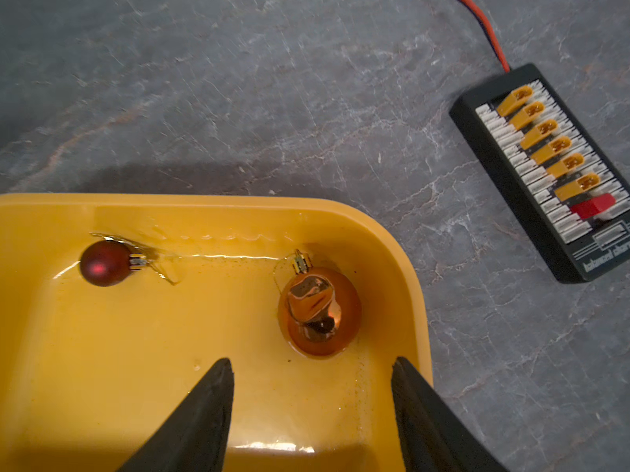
Q1. How far is the charging board from where the picture was taken in cm? Round it. Use a full sentence. (Use "none" if it's out of view.)
A1. The depth at the charging board is 18 cm.

Q2. What's the camera depth reading for the spot at <564, 330> in cm? Round it. Use a full sentence.
A2. The distance from the camera to the spot at <564, 330> comes out to 17 cm.

Q3. At which pixel can you see any orange-gold ball, and how far away, in cm? (Use "none" if it's out of view.)
A3. <319, 312>, 14 cm

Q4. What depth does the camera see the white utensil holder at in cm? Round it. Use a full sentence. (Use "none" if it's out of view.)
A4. none

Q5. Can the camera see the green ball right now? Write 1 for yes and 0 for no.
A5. 0

